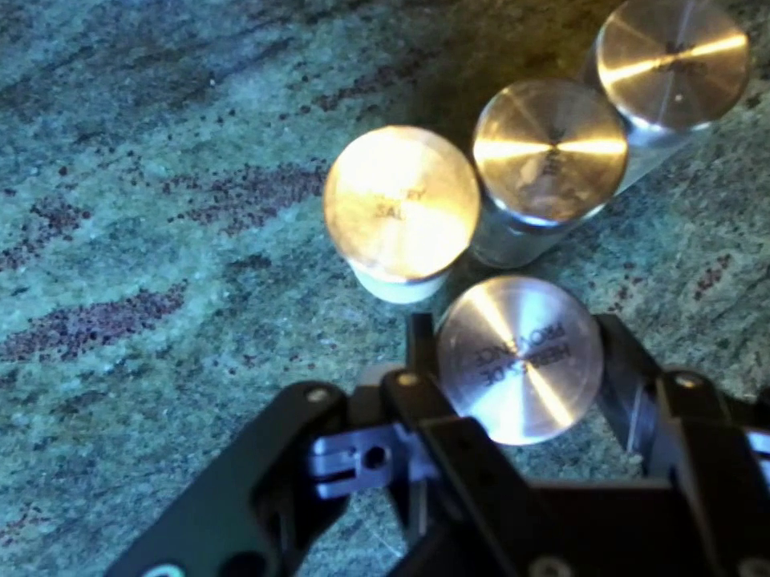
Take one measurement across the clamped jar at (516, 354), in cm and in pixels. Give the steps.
Actual size ≈ 4.2 cm
Endpoints: (450, 304), (588, 410)
Size in the image = √((588 − 450)² + (410 − 304)²) = 174 px
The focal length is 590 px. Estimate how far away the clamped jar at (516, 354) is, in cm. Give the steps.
Distance = focal length × actual size / size in the image = 590 × 4.2 / 174 = 14.2 cm
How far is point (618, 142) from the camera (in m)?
0.166
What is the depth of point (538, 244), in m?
0.199
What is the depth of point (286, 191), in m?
0.257
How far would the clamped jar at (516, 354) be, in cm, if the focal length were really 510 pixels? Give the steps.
Distance = focal length × actual size / size in the image = 510 × 4.2 / 174 = 12.3 cm
